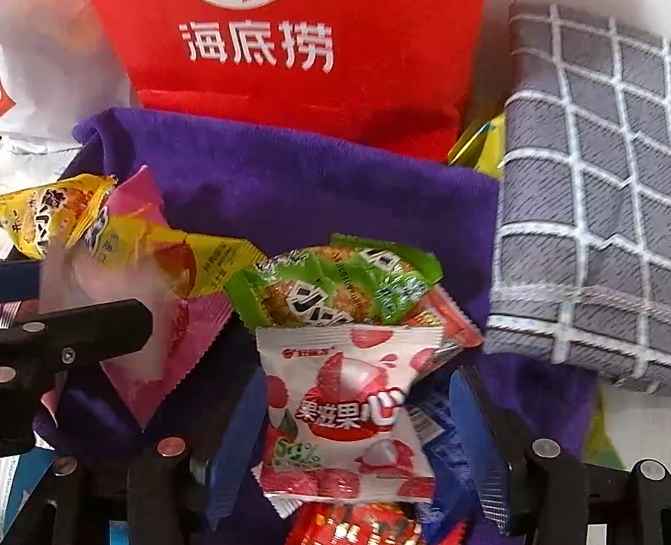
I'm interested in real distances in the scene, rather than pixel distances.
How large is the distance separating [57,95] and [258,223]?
8.05 inches

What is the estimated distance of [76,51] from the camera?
0.656ft

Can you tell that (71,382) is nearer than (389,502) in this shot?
No

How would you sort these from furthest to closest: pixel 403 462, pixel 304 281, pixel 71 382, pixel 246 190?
pixel 246 190 > pixel 71 382 > pixel 304 281 > pixel 403 462

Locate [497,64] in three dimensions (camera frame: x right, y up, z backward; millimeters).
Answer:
(113, 150, -227)

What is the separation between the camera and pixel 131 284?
0.153 metres

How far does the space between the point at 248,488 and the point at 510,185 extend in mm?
183

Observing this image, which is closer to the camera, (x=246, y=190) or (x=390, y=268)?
(x=390, y=268)

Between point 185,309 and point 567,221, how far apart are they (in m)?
0.179

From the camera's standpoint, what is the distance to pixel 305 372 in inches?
5.43

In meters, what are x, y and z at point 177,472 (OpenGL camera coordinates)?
(-0.033, -0.041, -0.067)

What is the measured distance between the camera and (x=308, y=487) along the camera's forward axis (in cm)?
12.6

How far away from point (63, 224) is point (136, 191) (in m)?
0.046

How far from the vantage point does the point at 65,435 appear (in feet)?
0.463

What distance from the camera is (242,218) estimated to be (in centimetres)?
22.1

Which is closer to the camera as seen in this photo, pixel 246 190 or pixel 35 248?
pixel 35 248

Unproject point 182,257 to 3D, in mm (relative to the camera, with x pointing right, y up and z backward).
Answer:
(-72, 7, -170)

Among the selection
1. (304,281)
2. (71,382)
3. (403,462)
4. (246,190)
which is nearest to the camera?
(403,462)

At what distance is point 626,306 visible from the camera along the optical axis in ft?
0.420

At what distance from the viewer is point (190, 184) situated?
235 mm

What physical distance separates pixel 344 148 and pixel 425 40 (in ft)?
0.247

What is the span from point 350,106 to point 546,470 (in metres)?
0.184

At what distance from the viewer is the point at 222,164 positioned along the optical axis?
0.233 metres
